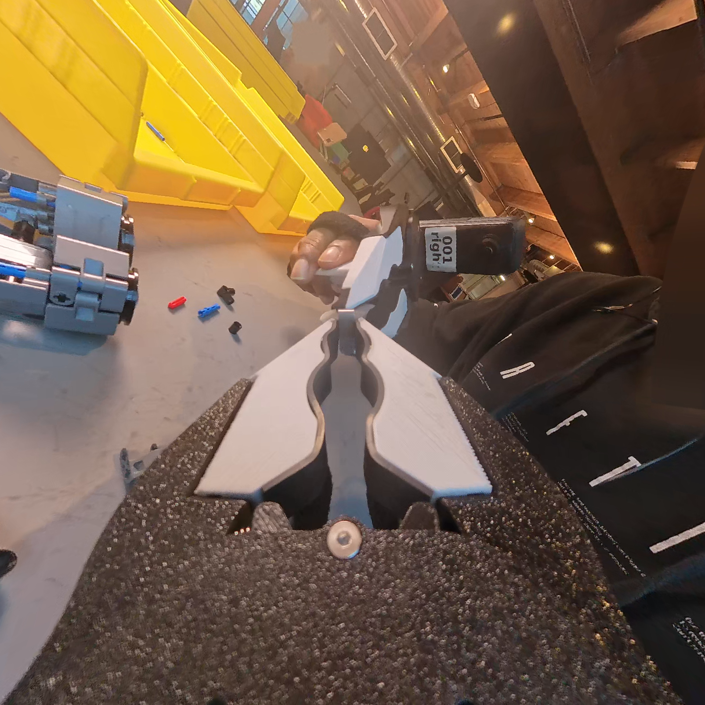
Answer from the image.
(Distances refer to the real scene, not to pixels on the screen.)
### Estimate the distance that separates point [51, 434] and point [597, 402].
around 36.5cm

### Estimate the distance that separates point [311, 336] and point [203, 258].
around 21.6cm

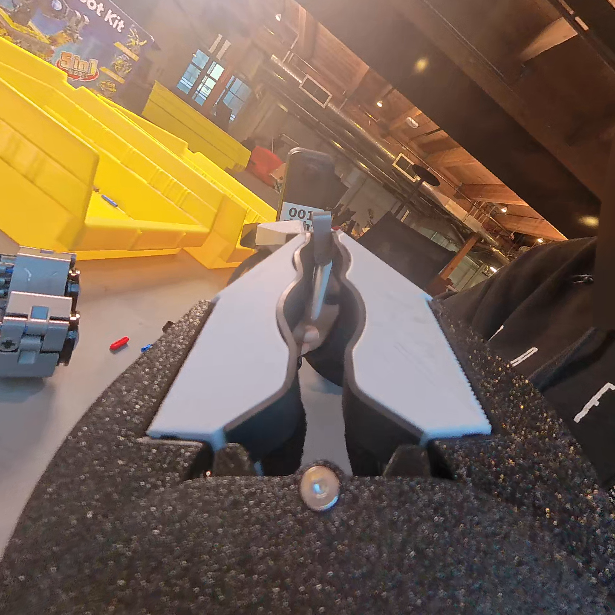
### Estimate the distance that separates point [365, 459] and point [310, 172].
around 24.8cm

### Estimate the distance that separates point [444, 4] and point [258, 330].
around 429.8cm

